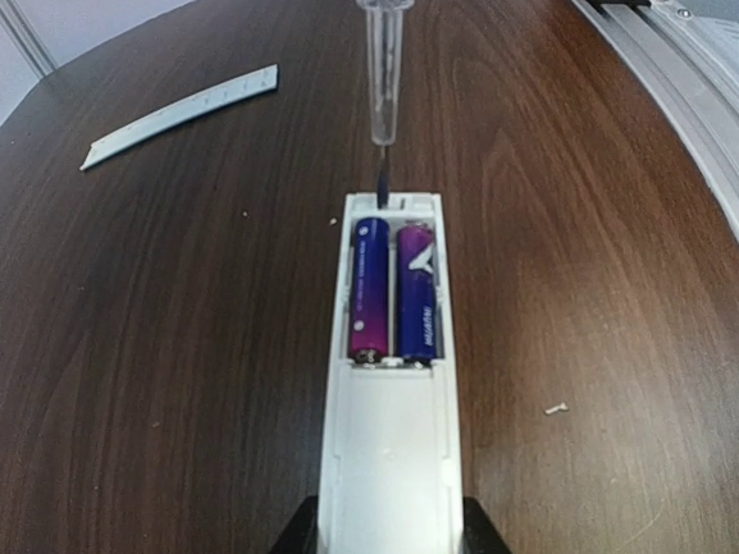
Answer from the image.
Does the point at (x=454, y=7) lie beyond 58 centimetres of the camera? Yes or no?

No

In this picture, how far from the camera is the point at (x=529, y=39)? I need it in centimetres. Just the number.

21.6

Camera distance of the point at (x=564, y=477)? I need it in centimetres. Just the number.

9.6

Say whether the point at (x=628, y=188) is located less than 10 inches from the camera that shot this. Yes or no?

Yes

